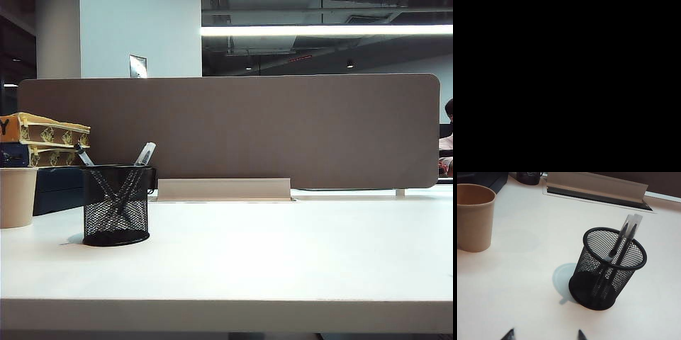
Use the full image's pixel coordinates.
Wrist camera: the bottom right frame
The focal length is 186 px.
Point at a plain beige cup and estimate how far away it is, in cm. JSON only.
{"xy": [470, 217], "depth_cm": 27.3}
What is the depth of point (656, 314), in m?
0.311
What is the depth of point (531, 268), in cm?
32.8
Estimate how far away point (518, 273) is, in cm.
31.0
